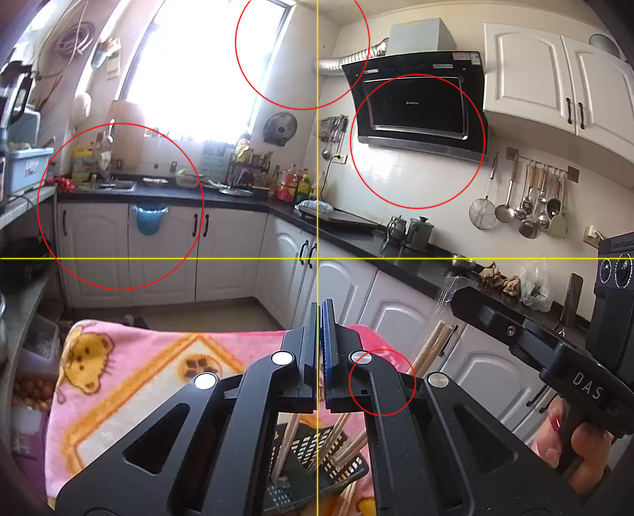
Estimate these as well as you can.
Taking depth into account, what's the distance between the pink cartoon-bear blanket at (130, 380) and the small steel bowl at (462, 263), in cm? 123.0cm
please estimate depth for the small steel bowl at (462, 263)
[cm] 97.9cm
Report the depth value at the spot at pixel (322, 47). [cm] 174.2cm
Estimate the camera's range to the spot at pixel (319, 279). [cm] 115.6cm
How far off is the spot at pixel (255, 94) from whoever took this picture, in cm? 167.2cm
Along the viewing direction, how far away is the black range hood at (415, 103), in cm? 108.6cm
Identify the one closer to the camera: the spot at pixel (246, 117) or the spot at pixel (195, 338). the spot at pixel (195, 338)
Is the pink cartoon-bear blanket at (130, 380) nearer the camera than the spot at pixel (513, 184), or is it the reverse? the pink cartoon-bear blanket at (130, 380)
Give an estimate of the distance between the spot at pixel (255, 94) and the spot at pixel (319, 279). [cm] 161.4cm
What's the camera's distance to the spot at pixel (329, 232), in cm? 107.9cm
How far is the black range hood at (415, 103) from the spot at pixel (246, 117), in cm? 130.7cm
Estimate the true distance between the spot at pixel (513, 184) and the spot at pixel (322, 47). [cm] 205.3cm
